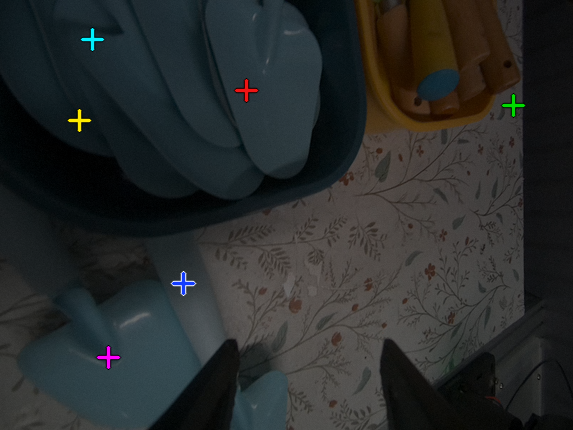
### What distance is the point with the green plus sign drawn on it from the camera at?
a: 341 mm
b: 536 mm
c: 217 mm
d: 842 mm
a

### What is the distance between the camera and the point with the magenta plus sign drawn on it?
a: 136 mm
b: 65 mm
a

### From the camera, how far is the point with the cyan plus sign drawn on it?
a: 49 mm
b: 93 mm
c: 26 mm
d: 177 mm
b

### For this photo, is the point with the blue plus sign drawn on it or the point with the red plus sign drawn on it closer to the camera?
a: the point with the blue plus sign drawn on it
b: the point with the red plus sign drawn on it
b

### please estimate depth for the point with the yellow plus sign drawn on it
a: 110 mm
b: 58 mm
a

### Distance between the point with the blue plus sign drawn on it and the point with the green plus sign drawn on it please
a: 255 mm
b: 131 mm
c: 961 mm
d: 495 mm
d

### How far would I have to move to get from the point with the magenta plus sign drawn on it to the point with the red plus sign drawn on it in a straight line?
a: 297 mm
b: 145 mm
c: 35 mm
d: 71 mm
b

